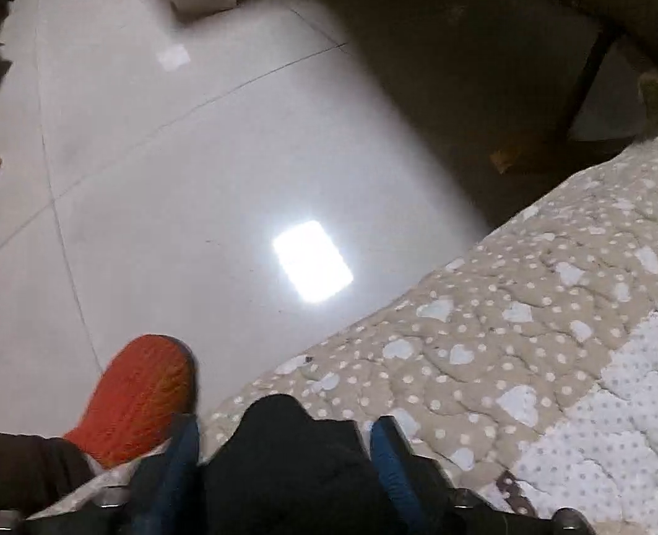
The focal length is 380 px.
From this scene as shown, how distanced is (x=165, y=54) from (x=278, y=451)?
0.834m

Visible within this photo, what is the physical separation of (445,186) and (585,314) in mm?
438

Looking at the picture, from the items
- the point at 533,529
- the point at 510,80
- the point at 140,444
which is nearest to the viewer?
the point at 533,529

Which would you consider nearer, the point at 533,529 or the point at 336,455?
the point at 533,529

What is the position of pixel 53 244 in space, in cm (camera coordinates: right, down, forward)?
(-45.8, -5.5, 52.2)

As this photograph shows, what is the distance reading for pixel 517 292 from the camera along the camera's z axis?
0.135 meters

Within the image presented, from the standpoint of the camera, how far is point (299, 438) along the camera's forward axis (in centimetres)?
10.7

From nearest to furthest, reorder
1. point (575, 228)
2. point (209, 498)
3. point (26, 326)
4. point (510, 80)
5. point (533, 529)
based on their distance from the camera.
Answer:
point (533, 529) → point (209, 498) → point (575, 228) → point (26, 326) → point (510, 80)

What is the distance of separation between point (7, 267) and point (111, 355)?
1.020 feet

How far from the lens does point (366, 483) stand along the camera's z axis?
0.091 metres

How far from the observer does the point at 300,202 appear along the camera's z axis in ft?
1.742

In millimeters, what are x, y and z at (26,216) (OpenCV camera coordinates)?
(-555, -121, 547)

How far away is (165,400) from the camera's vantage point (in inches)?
15.35

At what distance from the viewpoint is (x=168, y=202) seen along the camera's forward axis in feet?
1.763

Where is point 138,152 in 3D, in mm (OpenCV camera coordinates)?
(-315, -209, 576)

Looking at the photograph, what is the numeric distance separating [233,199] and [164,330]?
0.212m

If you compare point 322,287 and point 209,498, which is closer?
point 209,498

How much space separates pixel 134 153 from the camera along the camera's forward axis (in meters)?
0.575

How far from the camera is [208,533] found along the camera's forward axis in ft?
0.260

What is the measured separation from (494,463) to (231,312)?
0.427m

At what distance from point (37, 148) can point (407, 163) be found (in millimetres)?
727

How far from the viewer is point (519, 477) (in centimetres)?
9.0

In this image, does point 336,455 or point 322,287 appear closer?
point 336,455
